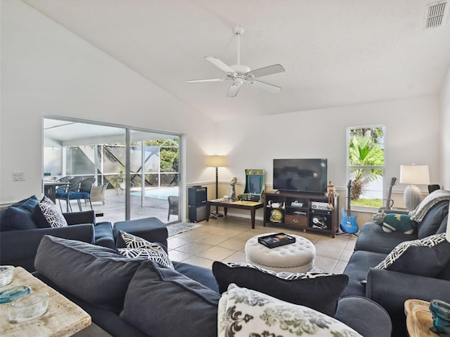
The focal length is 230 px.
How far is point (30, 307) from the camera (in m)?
0.806
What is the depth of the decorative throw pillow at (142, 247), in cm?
154.4
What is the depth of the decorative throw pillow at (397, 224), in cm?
265.0
